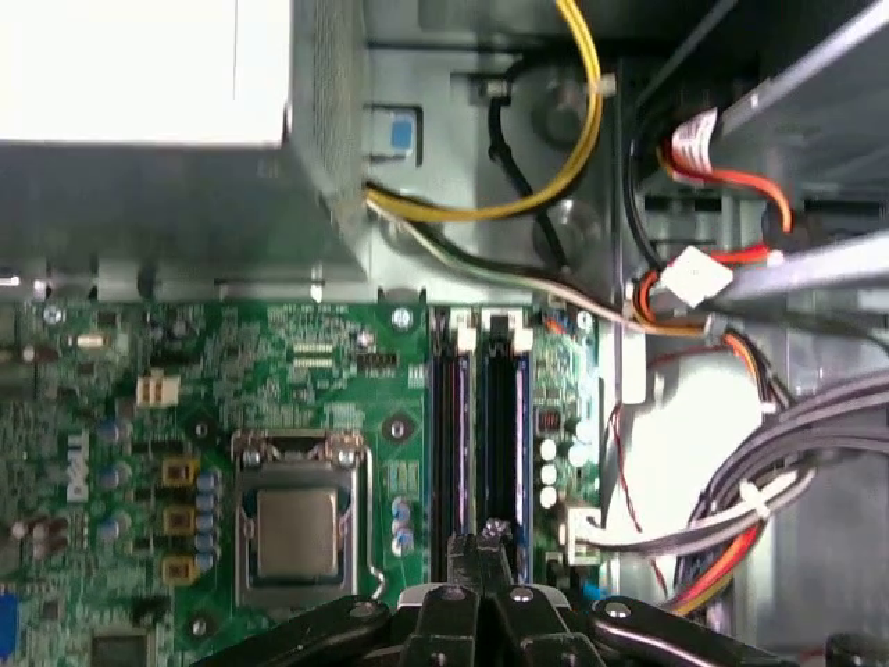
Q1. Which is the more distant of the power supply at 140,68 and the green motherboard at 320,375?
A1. The green motherboard

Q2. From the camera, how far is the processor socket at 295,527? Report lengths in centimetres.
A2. 20.6 centimetres

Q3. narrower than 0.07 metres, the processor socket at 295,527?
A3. Yes

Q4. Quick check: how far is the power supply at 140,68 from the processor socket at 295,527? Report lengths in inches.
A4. 6.7 inches

